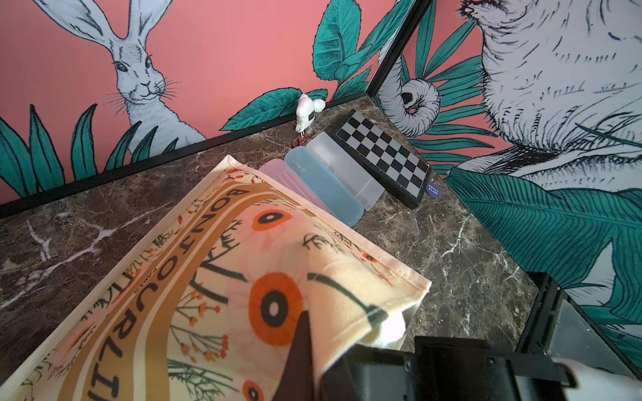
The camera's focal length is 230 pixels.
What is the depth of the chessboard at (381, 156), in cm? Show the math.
Physical size ≈ 27.7 cm
Edge pixels: (341, 124), (424, 190)
Apparent size = sqrt((424 - 341)^2 + (190 - 124)^2) = 106 px
Distance = focal length * physical size / apparent size = 230 * 27.7 / 106 = 60.1 cm
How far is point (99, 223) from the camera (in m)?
0.365
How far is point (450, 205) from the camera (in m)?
0.641
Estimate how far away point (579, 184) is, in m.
0.509
